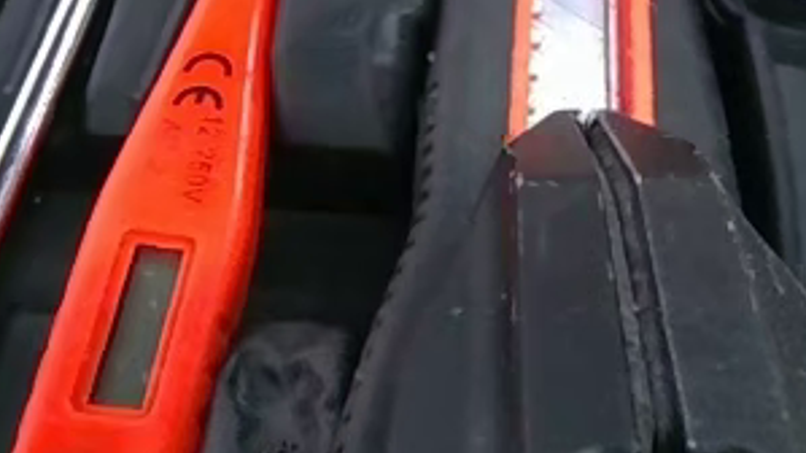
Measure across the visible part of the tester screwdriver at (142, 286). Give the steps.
True span ~ 1.8 cm
Opposite edges: (74, 264), (238, 317)
Span in pixels = sqrt((238 - 74)**2 + (317 - 264)**2) = 172 px
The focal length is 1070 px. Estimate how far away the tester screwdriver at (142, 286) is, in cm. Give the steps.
Depth = focal length * true span / span in pixels = 1070 * 1.8 / 172 = 11.2 cm
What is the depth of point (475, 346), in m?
0.065
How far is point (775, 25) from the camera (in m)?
0.123
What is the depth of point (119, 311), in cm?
10.8
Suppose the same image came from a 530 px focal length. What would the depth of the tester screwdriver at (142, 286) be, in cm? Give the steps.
Depth = focal length * true span / span in pixels = 530 * 1.8 / 172 = 5.5 cm
